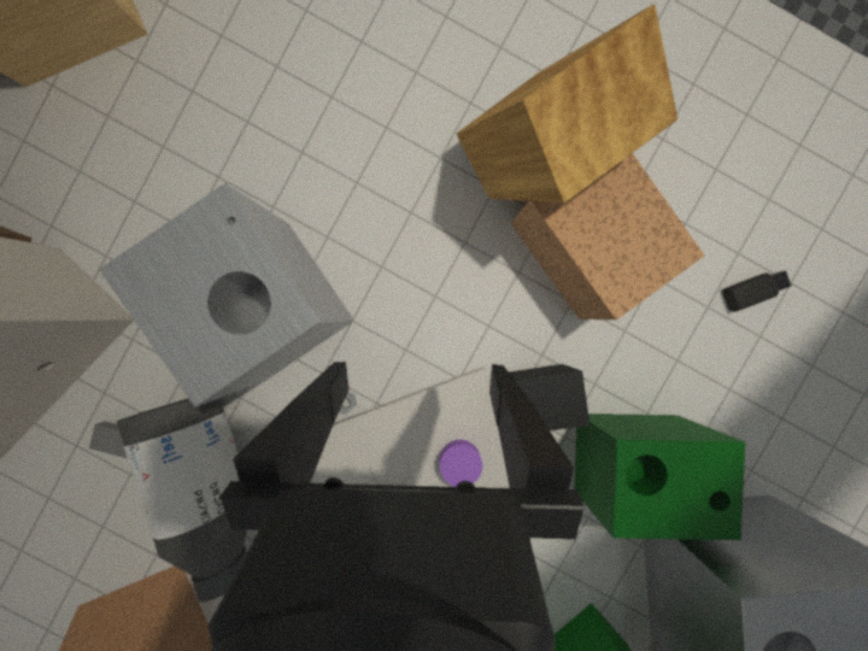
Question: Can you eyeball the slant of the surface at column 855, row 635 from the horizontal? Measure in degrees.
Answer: around 0 deg

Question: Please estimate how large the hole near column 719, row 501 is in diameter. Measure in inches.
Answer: around 0.5in

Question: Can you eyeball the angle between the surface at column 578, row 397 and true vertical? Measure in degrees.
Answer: around 90 deg

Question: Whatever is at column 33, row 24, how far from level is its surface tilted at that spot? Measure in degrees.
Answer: around 90 deg

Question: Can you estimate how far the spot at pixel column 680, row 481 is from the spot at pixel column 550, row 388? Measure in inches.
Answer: around 3.3in

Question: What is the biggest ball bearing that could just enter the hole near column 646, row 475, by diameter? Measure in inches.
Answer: around 0.9in

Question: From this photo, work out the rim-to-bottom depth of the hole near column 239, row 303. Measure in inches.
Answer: around 1.4in

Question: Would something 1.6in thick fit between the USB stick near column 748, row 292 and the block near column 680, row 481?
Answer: yes

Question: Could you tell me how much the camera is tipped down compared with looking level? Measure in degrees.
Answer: around 89 deg

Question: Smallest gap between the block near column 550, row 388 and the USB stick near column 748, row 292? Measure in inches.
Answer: around 4.9in

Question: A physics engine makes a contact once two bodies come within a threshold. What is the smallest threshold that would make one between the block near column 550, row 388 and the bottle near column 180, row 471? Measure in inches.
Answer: around 7.1in

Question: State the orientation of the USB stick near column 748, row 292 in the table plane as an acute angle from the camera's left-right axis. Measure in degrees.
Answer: around 21 deg

